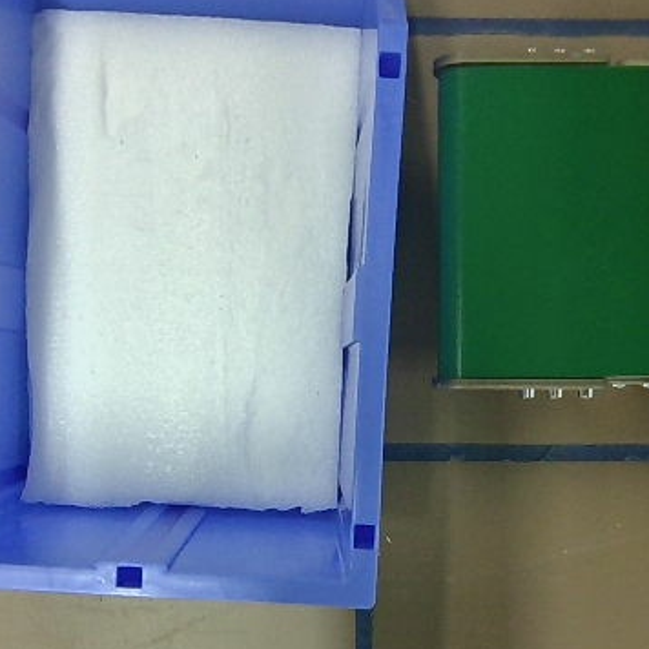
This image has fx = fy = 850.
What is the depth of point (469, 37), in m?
0.469
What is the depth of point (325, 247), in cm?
44.3
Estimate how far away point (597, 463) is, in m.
0.483
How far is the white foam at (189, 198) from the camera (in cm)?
44.5
